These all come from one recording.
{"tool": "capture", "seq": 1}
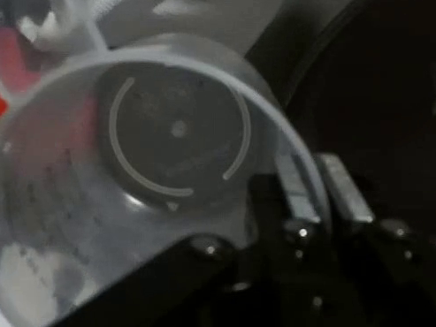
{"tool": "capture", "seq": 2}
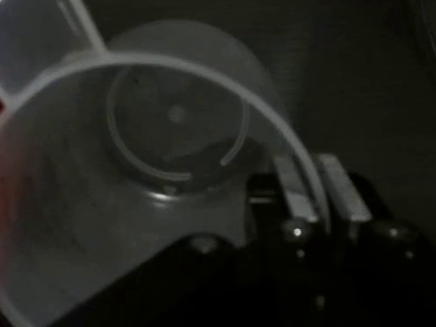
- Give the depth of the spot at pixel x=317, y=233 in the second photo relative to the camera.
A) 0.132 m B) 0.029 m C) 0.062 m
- A
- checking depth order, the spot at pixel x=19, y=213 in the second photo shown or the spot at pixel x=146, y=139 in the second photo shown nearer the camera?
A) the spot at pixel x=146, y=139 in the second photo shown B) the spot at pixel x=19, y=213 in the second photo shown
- B
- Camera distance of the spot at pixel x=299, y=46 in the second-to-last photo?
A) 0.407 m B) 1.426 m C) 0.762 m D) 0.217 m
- A
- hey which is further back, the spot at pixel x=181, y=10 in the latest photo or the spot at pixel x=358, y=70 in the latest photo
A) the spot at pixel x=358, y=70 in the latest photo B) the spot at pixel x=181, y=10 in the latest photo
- A
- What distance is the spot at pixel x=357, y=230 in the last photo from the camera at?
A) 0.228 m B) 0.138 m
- B
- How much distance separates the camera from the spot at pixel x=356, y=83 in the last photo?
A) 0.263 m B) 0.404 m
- A
